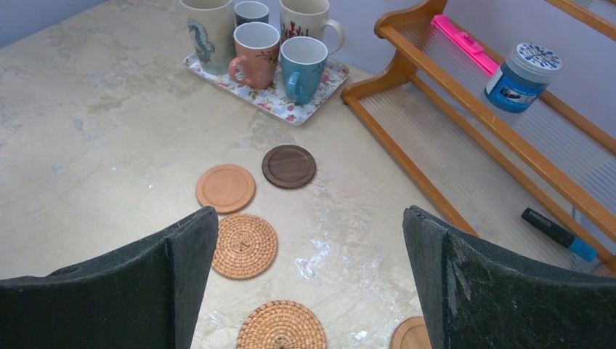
> Turning the image 90 degrees clockwise, in which half would the smooth tan coaster seen at [411, 325] land, top or bottom?
A) top B) bottom
B)
> If the smooth tan coaster seen at [411, 325] were shoved to the right across the picture, would it head toward the middle or the edge?
A) the edge B) the middle
A)
